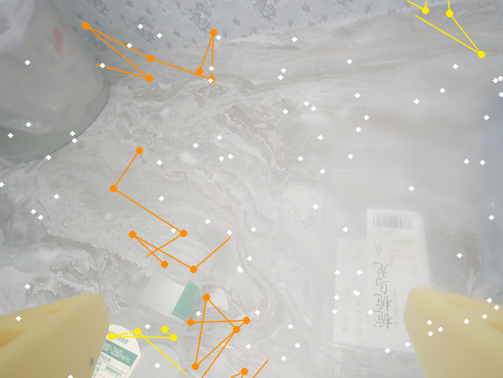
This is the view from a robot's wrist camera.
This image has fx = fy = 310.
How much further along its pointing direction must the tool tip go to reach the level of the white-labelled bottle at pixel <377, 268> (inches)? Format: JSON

{"estimate_in": 3.2}

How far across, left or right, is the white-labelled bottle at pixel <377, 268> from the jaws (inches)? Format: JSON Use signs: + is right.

{"right_in": 3.0}

